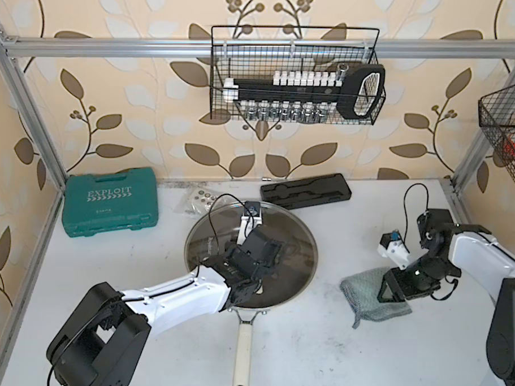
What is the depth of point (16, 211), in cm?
102.6
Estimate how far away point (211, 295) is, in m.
0.608
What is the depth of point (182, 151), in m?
1.182
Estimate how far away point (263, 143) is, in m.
1.161
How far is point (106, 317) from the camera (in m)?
0.522
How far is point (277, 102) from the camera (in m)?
0.867
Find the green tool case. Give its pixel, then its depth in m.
(127, 197), 1.125 m
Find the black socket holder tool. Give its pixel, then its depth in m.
(353, 91), 0.851 m
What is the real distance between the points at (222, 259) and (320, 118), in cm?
41.0
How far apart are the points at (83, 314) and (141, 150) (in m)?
0.756
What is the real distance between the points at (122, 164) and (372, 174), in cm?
74.3
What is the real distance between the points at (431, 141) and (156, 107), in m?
0.754
